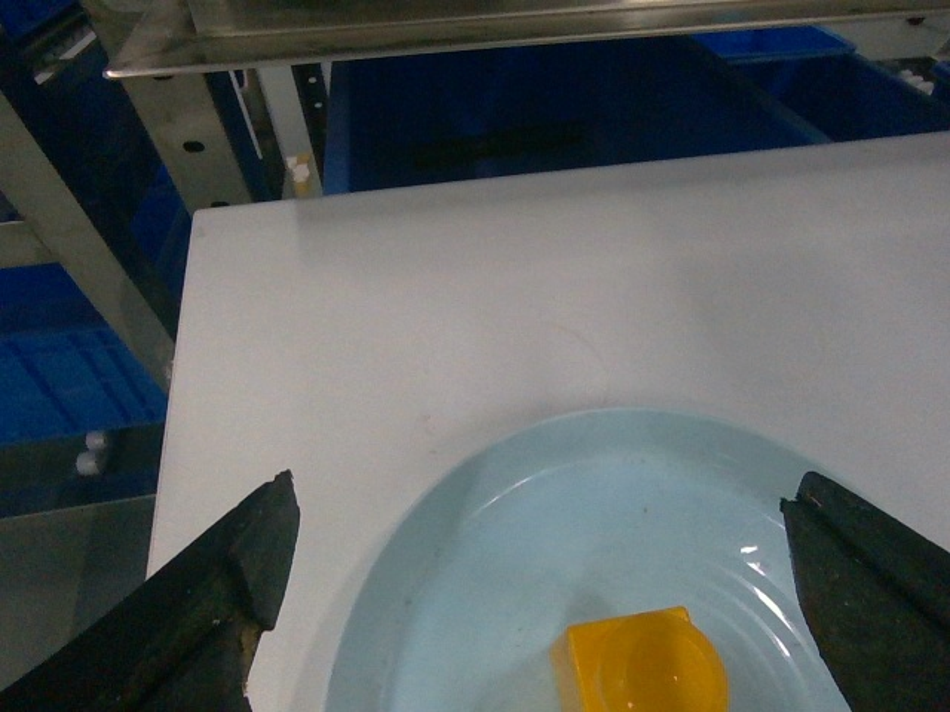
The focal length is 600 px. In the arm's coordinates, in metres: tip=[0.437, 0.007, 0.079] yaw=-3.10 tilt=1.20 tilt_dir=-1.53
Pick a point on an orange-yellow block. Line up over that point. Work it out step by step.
Orange-yellow block: pixel (650, 660)
Spot straight below the gripper: (521, 648)
Error right in the picture ≈ 0.024 m
Error up in the picture ≈ -0.015 m
Picture right, in the arm's axes = (cos(yaw), sin(yaw)) = (cos(-3.10), sin(-3.10)) = (-0.999, -0.042)
Picture up, in the arm's axes = (-sin(yaw), cos(yaw)) = (0.042, -0.999)
Move = error right * picture right + error up * picture up = 0.024 * (-0.999, -0.042) + (-0.015) * (0.042, -0.999) = (-0.025, 0.014) m
Goal = tip + move = (0.437, 0.007) + (-0.025, 0.014) = (0.412, 0.021) m
Length of the move = sqrt((-0.025)^2 + 0.014^2) = 0.029 m
Lined up before moving (within 0.02 m)? 0.029 >= 0.02, so no
